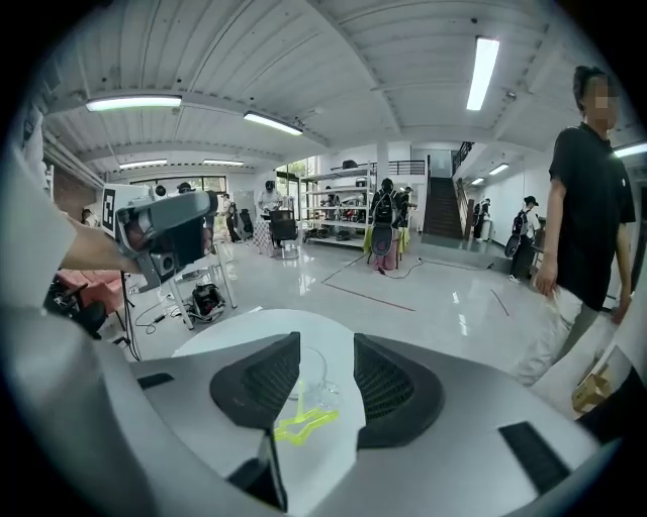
Looking at this photo, what's the depth of the point at (418, 244)?
[A] 4.03 metres [B] 2.37 metres [C] 6.82 metres
[A]

Looking at this photo, what's the depth of the point at (454, 217)?
[A] 4.80 metres [B] 8.63 metres [C] 2.68 metres [D] 15.49 metres
[A]

Looking at this photo, what's the depth of the point at (227, 146)?
[A] 1.07 metres [B] 1.54 metres [C] 2.23 metres [D] 3.22 metres
[D]

